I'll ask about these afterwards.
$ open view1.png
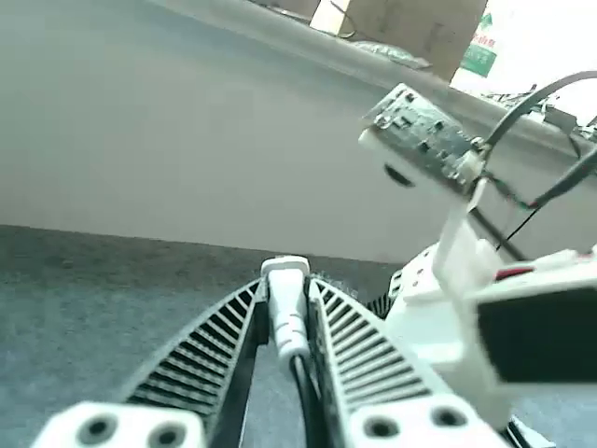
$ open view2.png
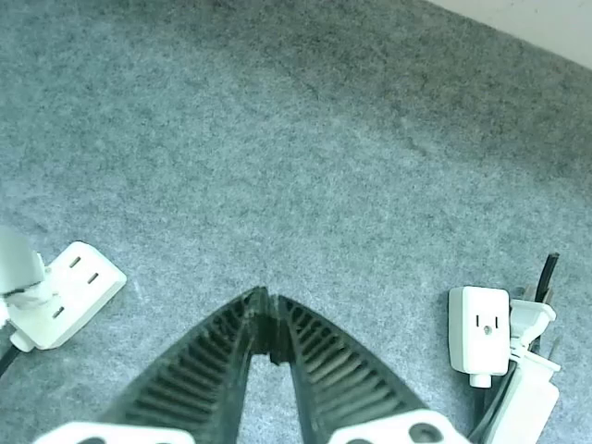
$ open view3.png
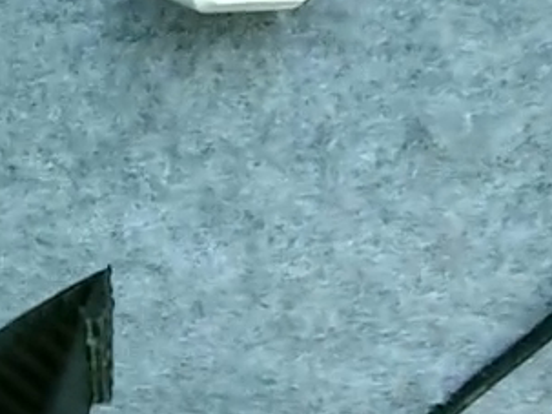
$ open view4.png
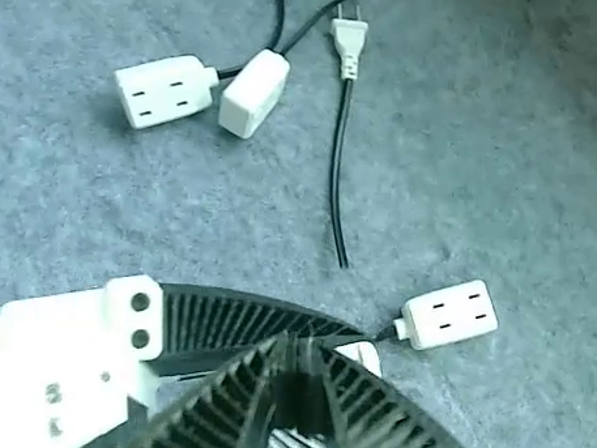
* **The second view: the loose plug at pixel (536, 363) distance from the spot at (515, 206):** 10.1 centimeters
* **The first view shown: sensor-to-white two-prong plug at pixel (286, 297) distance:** 12.6 centimeters
